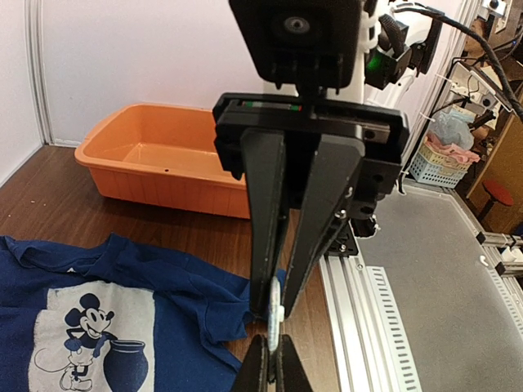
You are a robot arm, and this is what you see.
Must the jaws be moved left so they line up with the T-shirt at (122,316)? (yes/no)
yes

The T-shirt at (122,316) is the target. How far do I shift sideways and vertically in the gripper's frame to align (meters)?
left 0.196 m, then down 0.176 m

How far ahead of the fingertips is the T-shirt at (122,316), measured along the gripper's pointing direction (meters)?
~0.155 m

